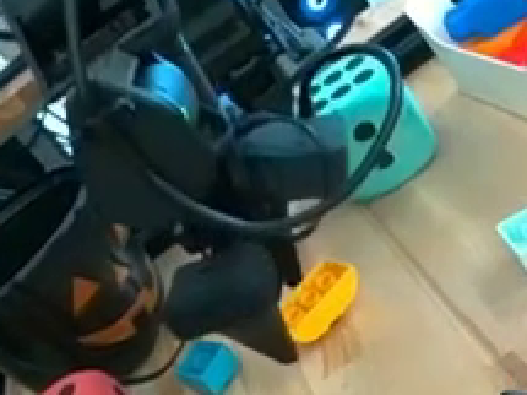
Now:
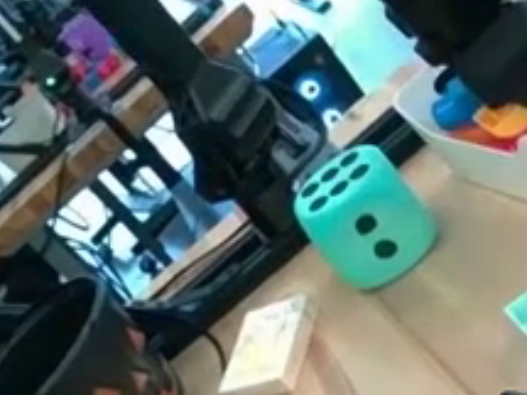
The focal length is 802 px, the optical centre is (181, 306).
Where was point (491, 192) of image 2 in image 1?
[496, 109]
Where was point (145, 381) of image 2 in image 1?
[126, 276]
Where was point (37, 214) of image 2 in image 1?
[27, 106]
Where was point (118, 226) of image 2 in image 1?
hidden
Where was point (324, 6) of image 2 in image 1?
out of view
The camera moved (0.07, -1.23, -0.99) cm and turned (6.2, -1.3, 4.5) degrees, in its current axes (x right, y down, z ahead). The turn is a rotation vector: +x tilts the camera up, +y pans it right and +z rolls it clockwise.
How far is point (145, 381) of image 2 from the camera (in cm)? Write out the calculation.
Same point in image 1: (126, 276)
Lens distortion: small
Corrected for the turn = (126, 276) rotated by (-6.2, 1.3, -4.5) degrees = (145, 366)
Disparity in y = 366 - 381 = -15 px
Pixels from centre = 366 - 306 = 60 px
Depth = (focal length * move down - pixels from centre * move ahead) / disparity = (802 * (-1.23) - 60 * (-0.99)) / (-15) = (-986.46 - (-59.4)) / (-15) = -927.06 / (-15) = 61.8 cm
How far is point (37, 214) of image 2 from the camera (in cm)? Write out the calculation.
Same point in image 1: (27, 106)
Lens distortion: small
Corrected for the turn = (27, 106) rotated by (-6.2, 1.3, -4.5) degrees = (37, 208)
Disparity in y = 208 - 214 = -6 px, too small to triangulate
Estimated depth: about 178.3 cm
